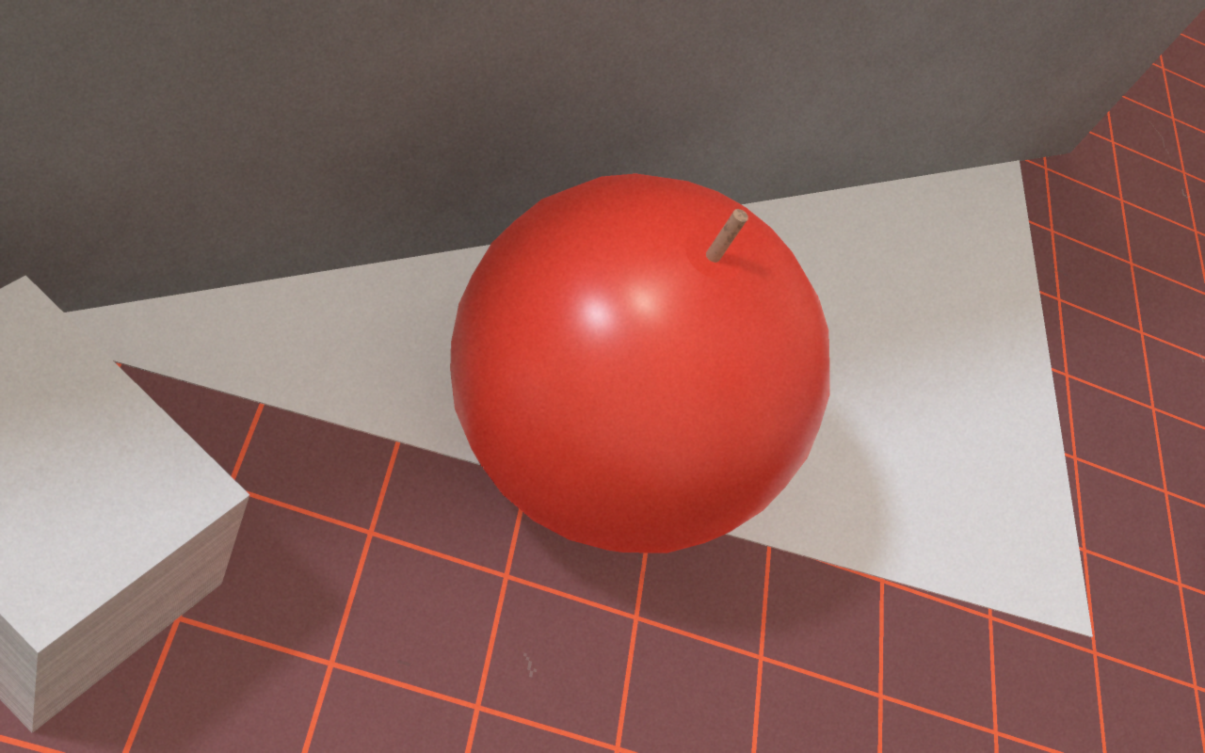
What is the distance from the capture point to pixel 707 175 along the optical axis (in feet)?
0.96

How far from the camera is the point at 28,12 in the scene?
174mm

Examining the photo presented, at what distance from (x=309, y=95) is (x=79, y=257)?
0.05m

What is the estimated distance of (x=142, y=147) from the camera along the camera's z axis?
205mm

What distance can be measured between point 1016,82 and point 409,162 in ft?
0.54

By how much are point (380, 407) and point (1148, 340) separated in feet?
0.69

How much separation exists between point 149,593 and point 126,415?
0.03m

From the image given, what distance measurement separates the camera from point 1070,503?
29.6 cm

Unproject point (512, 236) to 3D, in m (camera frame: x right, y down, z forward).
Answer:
(-0.015, -0.023, 0.218)

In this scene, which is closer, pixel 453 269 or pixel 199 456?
pixel 199 456

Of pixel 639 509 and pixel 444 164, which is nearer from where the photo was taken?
pixel 639 509

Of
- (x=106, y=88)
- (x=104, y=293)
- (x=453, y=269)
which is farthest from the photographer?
(x=453, y=269)

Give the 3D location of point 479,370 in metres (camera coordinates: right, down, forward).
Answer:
(-0.020, -0.001, 0.211)

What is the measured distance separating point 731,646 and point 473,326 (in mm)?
79

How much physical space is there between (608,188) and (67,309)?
0.10m

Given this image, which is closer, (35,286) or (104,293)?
(35,286)

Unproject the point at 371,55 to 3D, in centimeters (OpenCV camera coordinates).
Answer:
(-3.7, -5.2, 21.0)

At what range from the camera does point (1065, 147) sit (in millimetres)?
373

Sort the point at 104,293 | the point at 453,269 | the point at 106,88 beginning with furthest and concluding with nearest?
the point at 453,269
the point at 104,293
the point at 106,88

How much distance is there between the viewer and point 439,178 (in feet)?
0.81

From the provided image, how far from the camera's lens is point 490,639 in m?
0.23

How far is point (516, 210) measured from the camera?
26.9cm

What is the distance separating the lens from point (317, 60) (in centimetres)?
20.6
